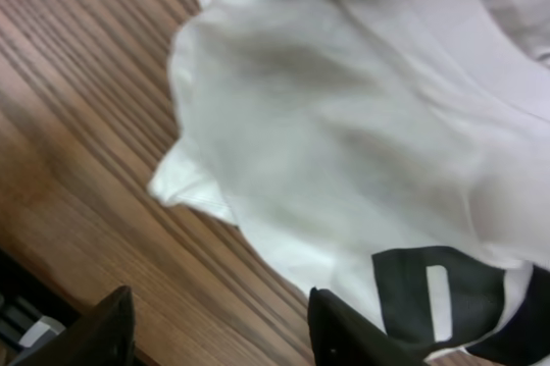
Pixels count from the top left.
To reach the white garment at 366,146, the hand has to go right.
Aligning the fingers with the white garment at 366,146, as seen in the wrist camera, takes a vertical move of 17 millimeters up.
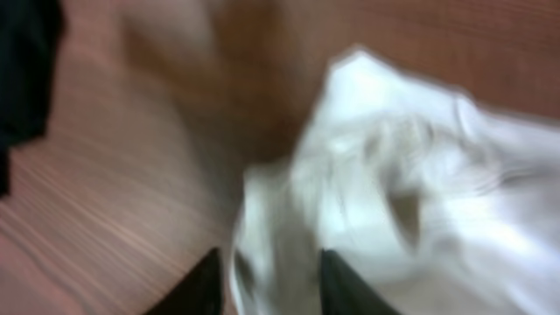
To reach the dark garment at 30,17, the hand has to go left.
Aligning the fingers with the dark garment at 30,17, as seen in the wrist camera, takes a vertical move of 81 millimeters up.
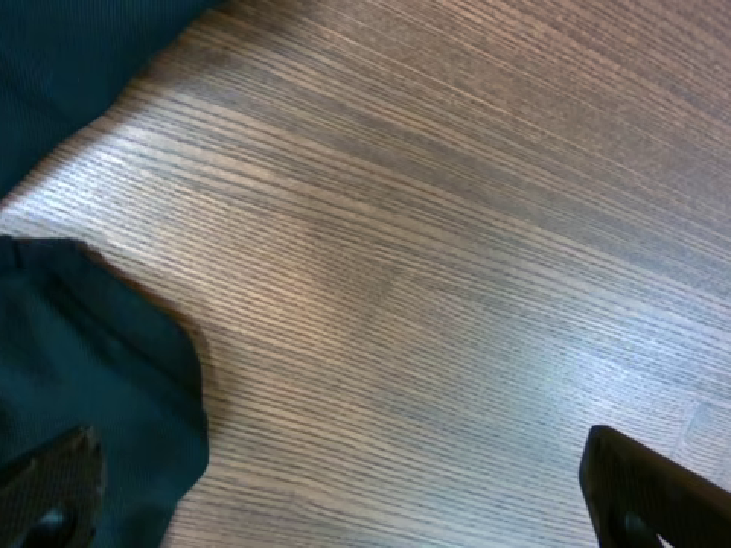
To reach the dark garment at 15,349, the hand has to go left.
